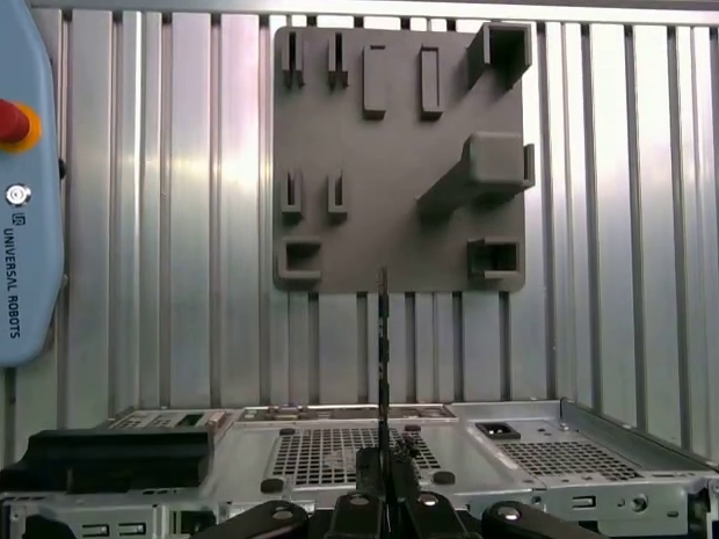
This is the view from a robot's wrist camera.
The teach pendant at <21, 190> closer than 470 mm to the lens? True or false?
True
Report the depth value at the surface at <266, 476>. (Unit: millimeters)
223 mm
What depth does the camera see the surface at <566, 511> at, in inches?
8.2 in
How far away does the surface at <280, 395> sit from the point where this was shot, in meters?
0.365 m
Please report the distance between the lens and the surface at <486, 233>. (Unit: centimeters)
38.0 cm
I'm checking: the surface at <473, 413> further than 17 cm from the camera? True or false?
True
